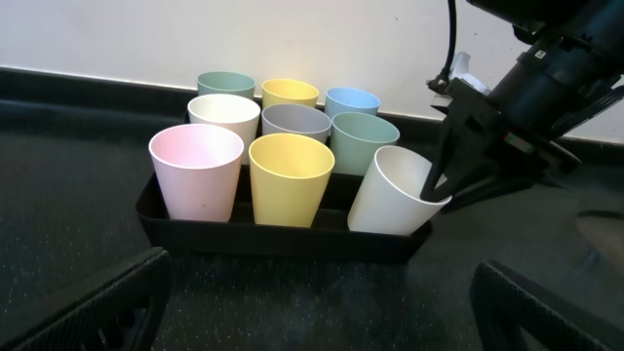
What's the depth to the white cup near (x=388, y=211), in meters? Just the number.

0.261

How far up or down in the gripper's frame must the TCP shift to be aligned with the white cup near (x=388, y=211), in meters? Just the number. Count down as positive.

0.068

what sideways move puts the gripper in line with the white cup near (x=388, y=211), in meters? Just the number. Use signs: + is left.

-0.059

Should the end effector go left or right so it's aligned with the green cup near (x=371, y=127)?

right

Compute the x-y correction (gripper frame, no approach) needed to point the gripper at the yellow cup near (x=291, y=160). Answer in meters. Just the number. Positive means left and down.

0.027, 0.047

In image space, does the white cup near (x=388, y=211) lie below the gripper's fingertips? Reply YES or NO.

NO.

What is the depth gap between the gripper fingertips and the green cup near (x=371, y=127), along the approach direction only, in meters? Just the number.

0.296

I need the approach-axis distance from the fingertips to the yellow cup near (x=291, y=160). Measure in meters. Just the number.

0.206

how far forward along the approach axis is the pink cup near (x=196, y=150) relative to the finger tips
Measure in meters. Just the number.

0.194

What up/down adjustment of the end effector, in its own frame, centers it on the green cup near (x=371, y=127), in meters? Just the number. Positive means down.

0.042

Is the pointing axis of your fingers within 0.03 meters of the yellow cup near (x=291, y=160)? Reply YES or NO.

NO.

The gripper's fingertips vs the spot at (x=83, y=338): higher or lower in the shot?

Higher.

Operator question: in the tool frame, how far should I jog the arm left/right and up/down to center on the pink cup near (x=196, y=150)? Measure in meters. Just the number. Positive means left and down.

0.113, 0.035

